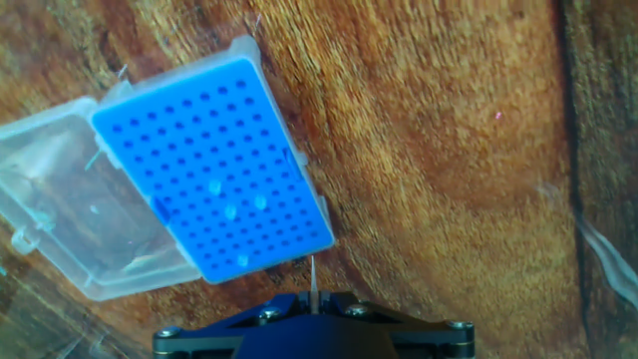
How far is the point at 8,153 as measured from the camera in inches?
9.63

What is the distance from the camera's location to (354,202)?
29.0cm

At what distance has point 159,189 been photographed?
0.761 feet

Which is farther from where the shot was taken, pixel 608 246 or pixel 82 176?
pixel 608 246

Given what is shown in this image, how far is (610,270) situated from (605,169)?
4.00 inches

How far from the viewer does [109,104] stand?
0.205m

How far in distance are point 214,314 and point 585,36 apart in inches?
11.78

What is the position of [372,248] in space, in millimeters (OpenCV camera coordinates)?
(35, 51, 314)

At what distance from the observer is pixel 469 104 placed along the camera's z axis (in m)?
0.257

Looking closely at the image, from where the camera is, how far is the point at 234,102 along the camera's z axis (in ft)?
0.683

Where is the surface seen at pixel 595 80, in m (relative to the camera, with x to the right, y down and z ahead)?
(0.154, -0.053, 0.254)

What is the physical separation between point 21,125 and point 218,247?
119 mm

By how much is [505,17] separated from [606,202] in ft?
0.521

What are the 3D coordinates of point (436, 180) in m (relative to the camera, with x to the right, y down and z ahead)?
(0.072, 0.004, 0.284)

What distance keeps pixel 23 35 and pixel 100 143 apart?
0.209ft

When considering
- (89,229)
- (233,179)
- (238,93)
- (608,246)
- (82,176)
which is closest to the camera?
(238,93)

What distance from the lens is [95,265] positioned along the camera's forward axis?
0.970 feet

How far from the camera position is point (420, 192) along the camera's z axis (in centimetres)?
28.9

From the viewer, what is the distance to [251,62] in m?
0.198

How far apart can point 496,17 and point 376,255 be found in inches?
6.71

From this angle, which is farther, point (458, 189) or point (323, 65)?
point (458, 189)

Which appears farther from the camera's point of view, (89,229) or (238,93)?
(89,229)

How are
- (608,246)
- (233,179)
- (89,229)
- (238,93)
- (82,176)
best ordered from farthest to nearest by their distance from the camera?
(608,246)
(89,229)
(82,176)
(233,179)
(238,93)
